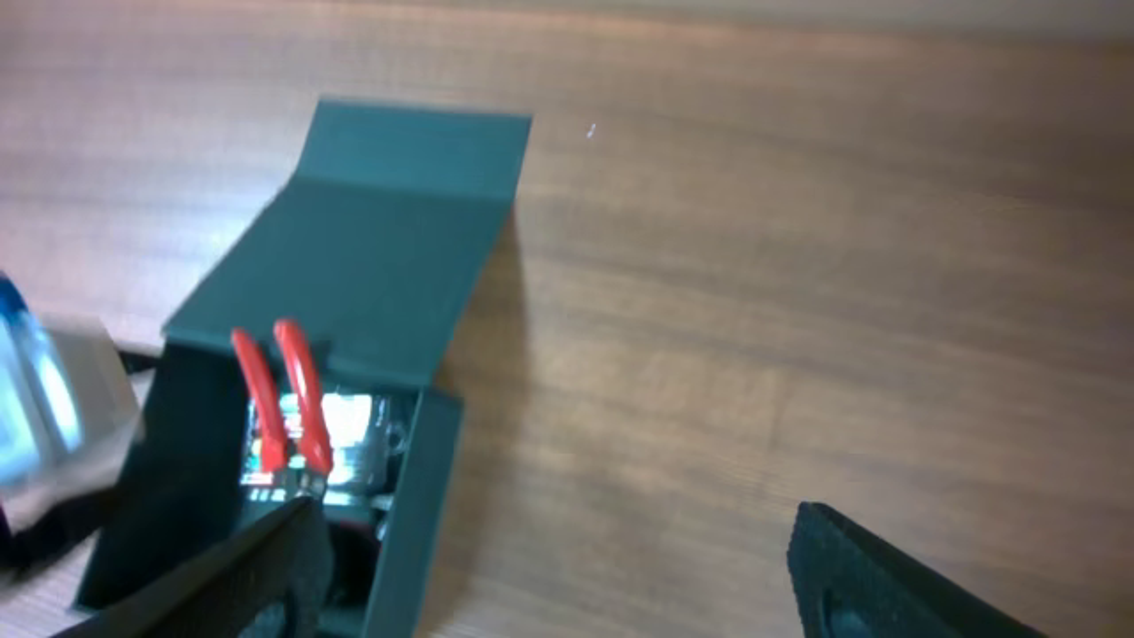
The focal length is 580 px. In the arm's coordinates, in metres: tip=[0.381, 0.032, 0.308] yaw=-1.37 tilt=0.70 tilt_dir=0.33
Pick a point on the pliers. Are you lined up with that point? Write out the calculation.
Pliers: pixel (305, 481)
Where the gripper would land if it went straight down: (610, 488)
Error right in the image ≈ -0.191 m
Error up in the image ≈ 0.003 m
Image right, in the arm's axes = (cos(yaw), sin(yaw)) = (cos(-1.37), sin(-1.37)) = (0.199, -0.980)
Image up, in the arm's axes = (-sin(yaw), cos(yaw)) = (0.980, 0.199)
Move = error right * image right + error up * image up = -0.191 * (0.199, -0.980) + 0.003 * (0.980, 0.199) = (-0.035, 0.188) m
Goal = tip + move = (0.381, 0.032) + (-0.035, 0.188) = (0.346, 0.220) m
Distance to move = sqrt((-0.035)^2 + 0.188^2) = 0.191 m
Lined up (within 0.02 m)? 0.191 >= 0.02, so no
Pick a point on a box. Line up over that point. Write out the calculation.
Box: pixel (357, 259)
Where the gripper would land if it went straight down: (610, 488)
Error right in the image ≈ -0.185 m
Error up in the image ≈ 0.162 m
Image right, in the arm's axes = (cos(yaw), sin(yaw)) = (cos(-1.37), sin(-1.37)) = (0.199, -0.980)
Image up, in the arm's axes = (-sin(yaw), cos(yaw)) = (0.980, 0.199)
Move = error right * image right + error up * image up = -0.185 * (0.199, -0.980) + 0.162 * (0.980, 0.199) = (0.122, 0.214) m
Goal = tip + move = (0.381, 0.032) + (0.122, 0.214) = (0.503, 0.246) m
Distance to move = sqrt(0.122^2 + 0.214^2) = 0.246 m
Lined up before the move (within 0.02 m)? 0.246 >= 0.02, so no
